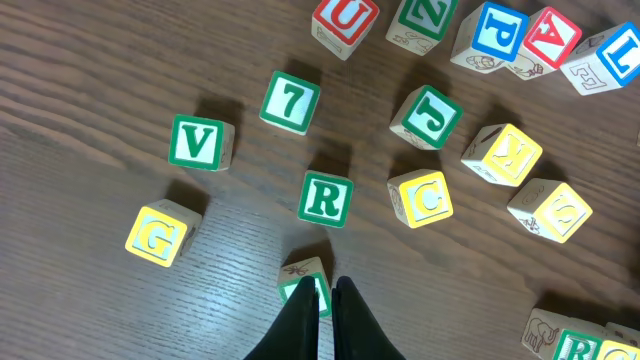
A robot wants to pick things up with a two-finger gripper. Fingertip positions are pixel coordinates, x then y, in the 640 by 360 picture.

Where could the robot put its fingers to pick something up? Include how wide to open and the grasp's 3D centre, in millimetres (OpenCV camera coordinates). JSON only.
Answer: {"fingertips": [[285, 187], [361, 202]], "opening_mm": 53, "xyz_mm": [1, 10, 222]}

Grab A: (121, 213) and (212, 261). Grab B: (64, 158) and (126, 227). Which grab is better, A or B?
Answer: A

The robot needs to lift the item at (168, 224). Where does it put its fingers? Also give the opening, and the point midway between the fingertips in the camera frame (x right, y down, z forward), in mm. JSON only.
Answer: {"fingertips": [[135, 211], [208, 243]], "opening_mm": 52, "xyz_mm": [-101, 32, 218]}

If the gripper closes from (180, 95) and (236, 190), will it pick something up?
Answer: Yes

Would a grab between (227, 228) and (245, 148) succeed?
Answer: No

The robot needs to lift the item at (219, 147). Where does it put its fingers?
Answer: [[168, 136], [248, 151]]

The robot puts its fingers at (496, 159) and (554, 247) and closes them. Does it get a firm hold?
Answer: No

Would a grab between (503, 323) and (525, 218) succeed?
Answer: No

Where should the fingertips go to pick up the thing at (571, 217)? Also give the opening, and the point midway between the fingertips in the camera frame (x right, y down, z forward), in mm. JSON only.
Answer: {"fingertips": [[532, 264], [555, 150]], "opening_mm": 83, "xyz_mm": [159, 20, 230]}

